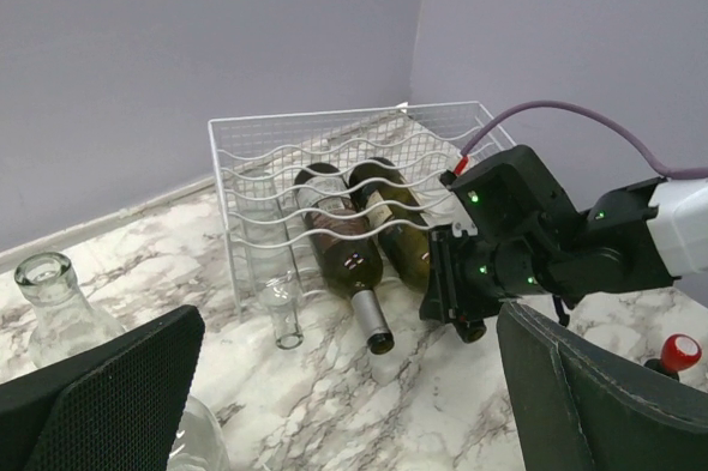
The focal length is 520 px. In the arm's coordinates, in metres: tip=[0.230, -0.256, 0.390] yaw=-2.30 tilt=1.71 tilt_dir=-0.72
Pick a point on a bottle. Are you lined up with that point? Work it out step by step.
Bottle: at (349, 261)
Going straight down, the gripper lands: below the picture
Gap right in the picture ≈ 0.015 m
Gap up in the picture ≈ 0.338 m
Picture right, in the arm's axes = (cos(yaw), sin(yaw)) = (cos(-2.30), sin(-2.30)) = (-0.666, -0.746)
Picture up, in the arm's axes = (-sin(yaw), cos(yaw)) = (0.746, -0.666)
Move = gap right × picture right + gap up × picture up = 0.015 × (-0.666, -0.746) + 0.338 × (0.746, -0.666) = (0.242, -0.236) m
Goal = tip + move = (0.230, -0.256) + (0.242, -0.236) = (0.472, -0.492) m
Length of the move = √(0.242² + (-0.236)²) = 0.338 m
Lined up (within 0.02 m)? 0.338 ≥ 0.02, so no
